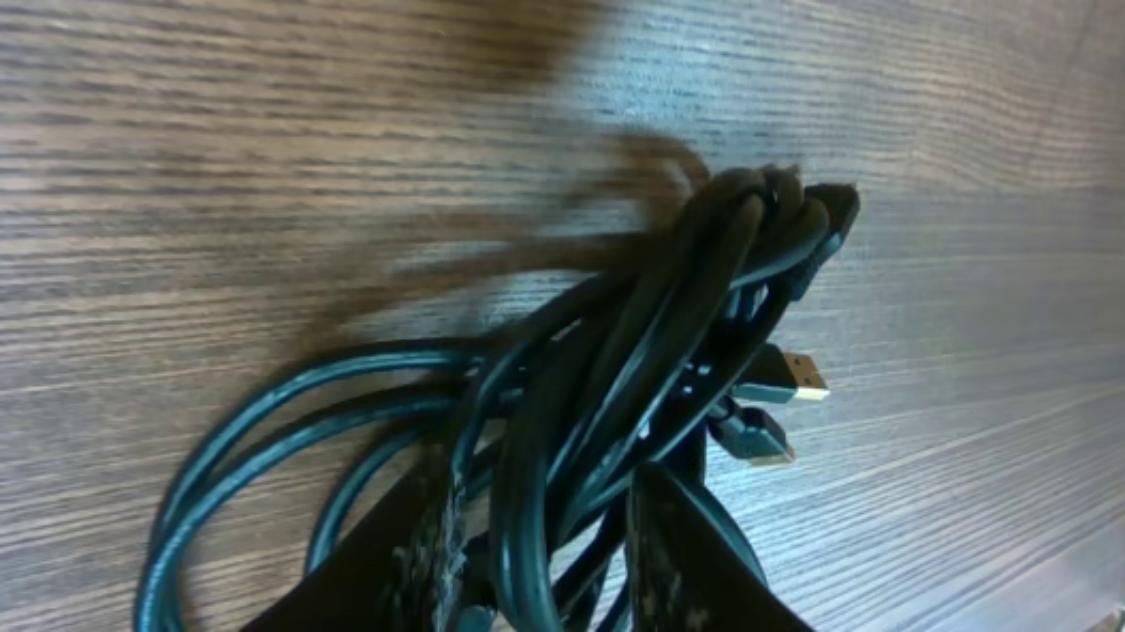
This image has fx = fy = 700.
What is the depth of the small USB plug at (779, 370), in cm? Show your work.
Real size ≈ 1.3 cm
Opposite edges: (779, 349), (779, 402)
Size in the image = 402 - 349 = 53 px
Distance = focal length * real size / size in the image = 700 * 1.3 / 53 = 17.2 cm
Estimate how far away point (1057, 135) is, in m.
0.257
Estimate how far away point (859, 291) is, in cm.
23.0
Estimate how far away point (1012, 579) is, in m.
0.431
